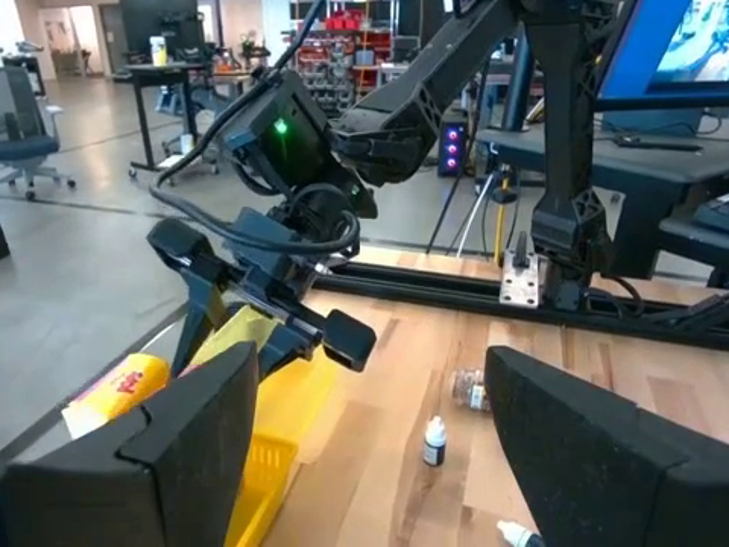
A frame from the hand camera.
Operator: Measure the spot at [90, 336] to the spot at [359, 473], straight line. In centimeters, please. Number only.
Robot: 207.8
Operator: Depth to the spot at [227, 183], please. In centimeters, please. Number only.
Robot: 400.2
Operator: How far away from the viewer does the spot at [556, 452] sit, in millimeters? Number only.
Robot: 81
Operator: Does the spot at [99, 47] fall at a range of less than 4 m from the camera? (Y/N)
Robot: N.
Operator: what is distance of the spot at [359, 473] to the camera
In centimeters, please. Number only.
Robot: 44.0
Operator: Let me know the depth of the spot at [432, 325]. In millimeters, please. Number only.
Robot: 661
